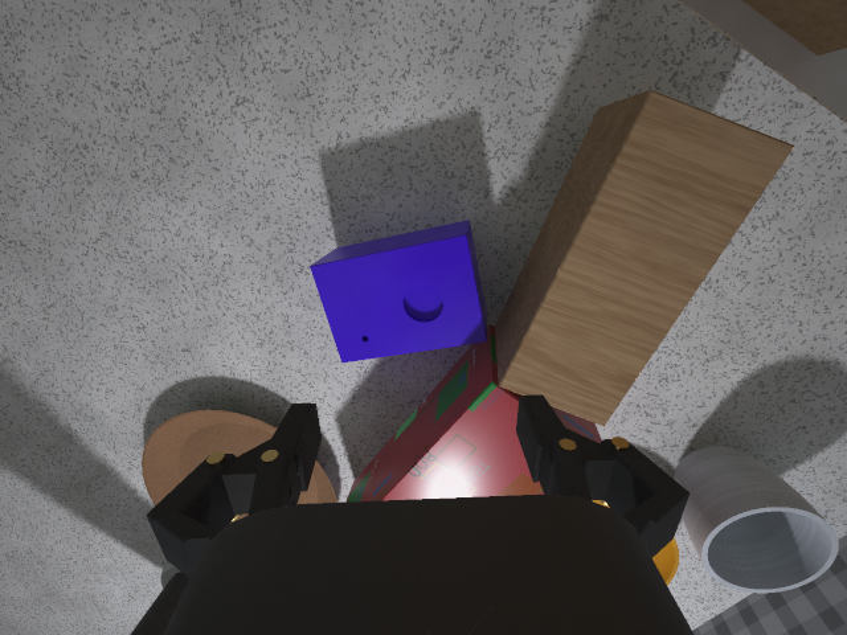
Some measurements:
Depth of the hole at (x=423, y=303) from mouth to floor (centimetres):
0.4
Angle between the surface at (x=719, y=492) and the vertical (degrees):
4
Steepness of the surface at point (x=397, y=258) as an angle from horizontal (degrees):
0
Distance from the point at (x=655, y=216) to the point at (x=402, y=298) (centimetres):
13.5
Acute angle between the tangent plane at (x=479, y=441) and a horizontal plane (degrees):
0
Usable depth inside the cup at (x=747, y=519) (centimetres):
6.4
